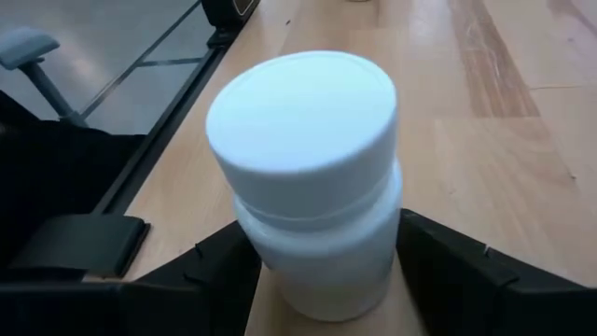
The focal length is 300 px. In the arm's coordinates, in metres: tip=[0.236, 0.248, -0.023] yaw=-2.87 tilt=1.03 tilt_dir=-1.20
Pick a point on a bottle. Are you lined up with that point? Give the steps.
Bottle: pixel (312, 182)
Spot straight below the gripper: (328, 220)
Error right in the picture ≈ 0.001 m
Error up in the picture ≈ -0.026 m, after correcting for the viewing angle (in raw pixels, the point is above the landing spot)
Picture right, in the arm's axes = (cos(yaw), sin(yaw)) = (cos(-2.87), sin(-2.87)) = (-0.963, -0.268)
Picture up, in the arm's axes = (-sin(yaw), cos(yaw)) = (0.268, -0.963)
Move = error right × picture right + error up × picture up = 0.001 × (-0.963, -0.268) + (-0.026) × (0.268, -0.963) = (-0.008, 0.025) m
Target = tip + move = (0.236, 0.248) + (-0.008, 0.025) = (0.228, 0.273) m
Distance to move = √((-0.008)² + 0.025²) = 0.026 m
Lined up (within 0.02 m)? 0.026 ≥ 0.02, so no
